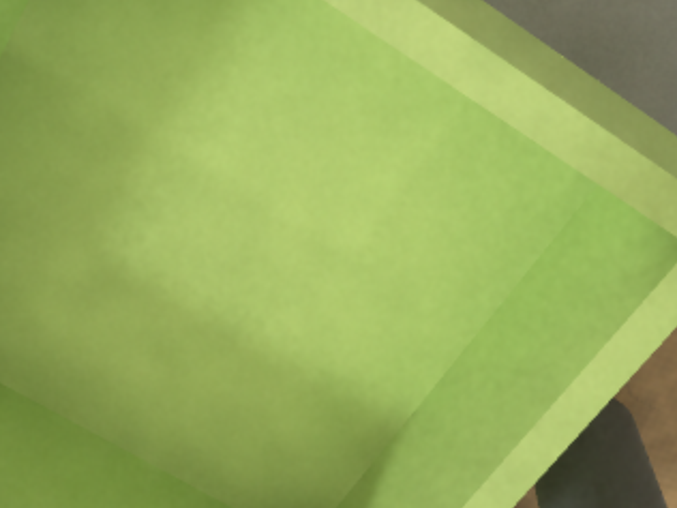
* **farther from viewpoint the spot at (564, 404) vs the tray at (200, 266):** tray at (200, 266)
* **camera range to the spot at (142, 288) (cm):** 19
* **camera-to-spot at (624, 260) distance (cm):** 15
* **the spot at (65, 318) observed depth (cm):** 20
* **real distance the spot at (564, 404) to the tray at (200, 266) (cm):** 8
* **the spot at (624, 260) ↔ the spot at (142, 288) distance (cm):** 9
